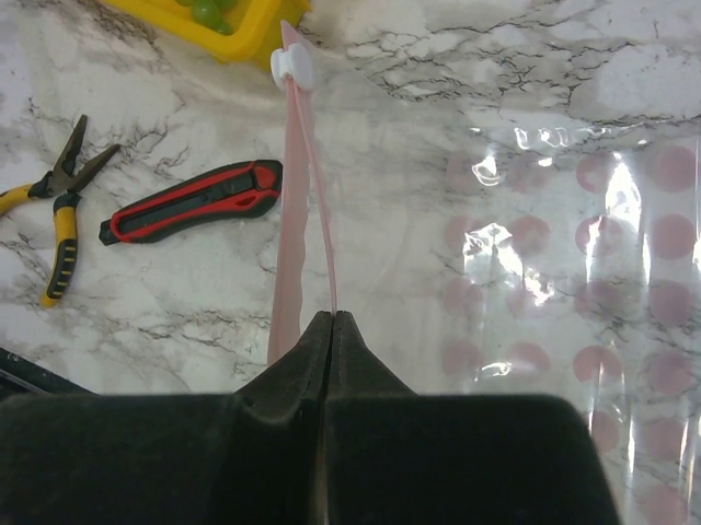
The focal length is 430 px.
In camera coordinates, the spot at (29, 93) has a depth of 14.8 inches.
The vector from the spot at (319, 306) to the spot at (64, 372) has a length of 9.4 inches.
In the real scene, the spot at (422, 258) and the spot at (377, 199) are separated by 2.0 inches, point to point.
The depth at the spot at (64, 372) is 14.3 inches.
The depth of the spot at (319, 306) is 12.1 inches.
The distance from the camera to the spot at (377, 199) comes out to 11.7 inches.
